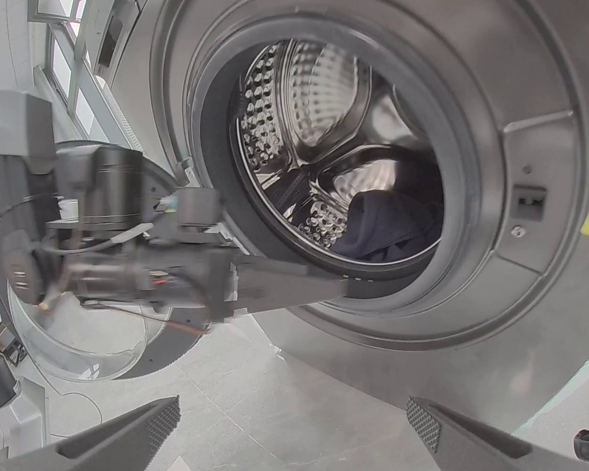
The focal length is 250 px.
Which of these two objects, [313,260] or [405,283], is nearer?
[405,283]

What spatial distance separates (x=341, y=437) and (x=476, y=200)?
0.503 metres

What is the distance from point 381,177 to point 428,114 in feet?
1.233

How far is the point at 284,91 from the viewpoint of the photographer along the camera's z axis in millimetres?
510

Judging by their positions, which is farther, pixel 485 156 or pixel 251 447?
pixel 251 447

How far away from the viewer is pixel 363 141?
459 millimetres

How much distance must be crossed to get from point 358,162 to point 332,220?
0.485 ft

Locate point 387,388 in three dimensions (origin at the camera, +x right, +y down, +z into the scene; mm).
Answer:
(173, 272, 375)

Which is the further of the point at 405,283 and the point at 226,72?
the point at 405,283

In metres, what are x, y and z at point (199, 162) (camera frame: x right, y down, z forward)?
(-0.123, -0.099, 0.308)

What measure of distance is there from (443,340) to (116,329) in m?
0.515

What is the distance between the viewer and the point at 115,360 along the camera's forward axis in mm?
345

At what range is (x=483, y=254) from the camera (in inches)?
6.10

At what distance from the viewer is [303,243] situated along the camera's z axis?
403mm

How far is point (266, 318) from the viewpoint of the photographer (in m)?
0.525

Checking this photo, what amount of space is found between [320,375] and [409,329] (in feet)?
1.226

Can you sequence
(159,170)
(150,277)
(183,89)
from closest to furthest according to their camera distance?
(150,277) → (183,89) → (159,170)

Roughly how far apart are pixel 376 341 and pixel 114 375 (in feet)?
1.369

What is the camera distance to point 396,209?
0.366 metres

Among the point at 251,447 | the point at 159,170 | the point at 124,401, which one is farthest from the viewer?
the point at 124,401

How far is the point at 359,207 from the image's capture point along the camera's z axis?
0.397 meters

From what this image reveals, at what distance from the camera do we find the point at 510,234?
0.439 feet

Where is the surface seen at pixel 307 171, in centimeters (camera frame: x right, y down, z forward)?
(3.1, -15.4, 58.6)
